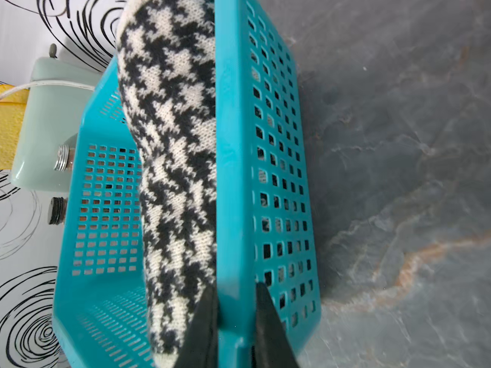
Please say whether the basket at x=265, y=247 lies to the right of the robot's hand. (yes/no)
yes
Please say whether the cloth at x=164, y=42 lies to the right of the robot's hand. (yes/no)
no
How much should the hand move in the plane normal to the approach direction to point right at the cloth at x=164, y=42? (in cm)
left 5 / up 7
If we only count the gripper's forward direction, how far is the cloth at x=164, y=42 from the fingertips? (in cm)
11
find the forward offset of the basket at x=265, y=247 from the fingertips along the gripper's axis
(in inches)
1
